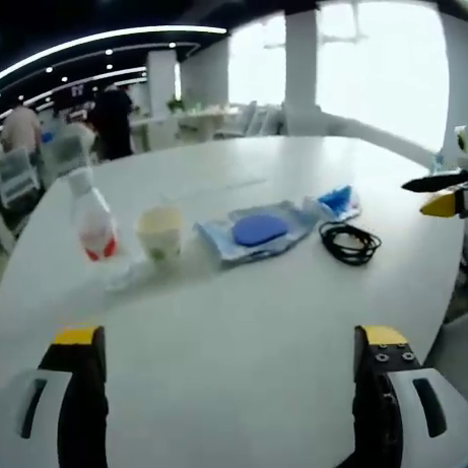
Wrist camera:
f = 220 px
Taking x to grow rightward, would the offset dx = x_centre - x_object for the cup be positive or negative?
positive

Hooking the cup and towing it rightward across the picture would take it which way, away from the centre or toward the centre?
toward the centre

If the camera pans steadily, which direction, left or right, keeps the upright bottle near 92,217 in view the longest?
left

